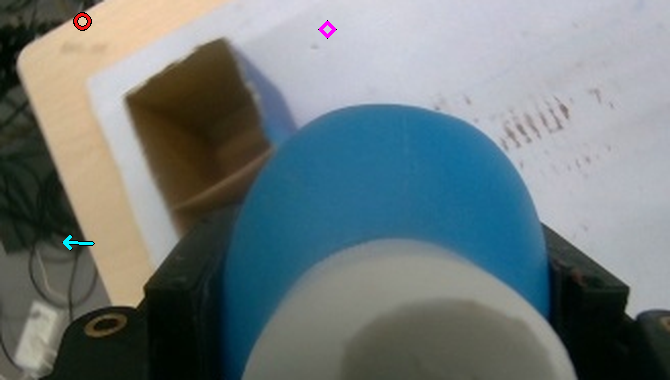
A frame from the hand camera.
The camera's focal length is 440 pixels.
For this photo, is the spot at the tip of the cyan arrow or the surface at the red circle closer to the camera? I'd say the surface at the red circle.
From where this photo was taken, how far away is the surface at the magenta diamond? It's about 49.4 cm away.
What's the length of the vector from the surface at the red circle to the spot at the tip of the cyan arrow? The distance is about 95.4 cm.
